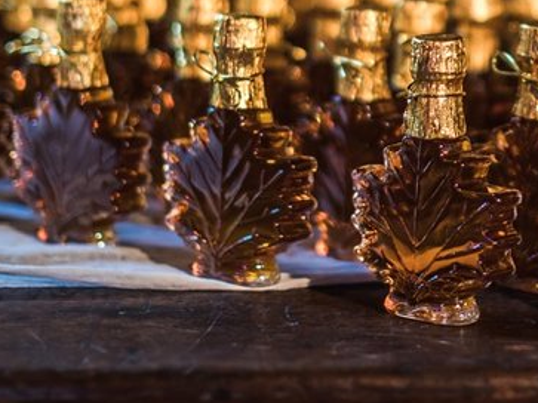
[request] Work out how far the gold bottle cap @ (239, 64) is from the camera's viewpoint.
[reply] Around 97.6 cm.
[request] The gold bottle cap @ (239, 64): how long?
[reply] About 3.8 cm, I think.
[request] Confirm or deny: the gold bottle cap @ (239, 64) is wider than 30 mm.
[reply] no
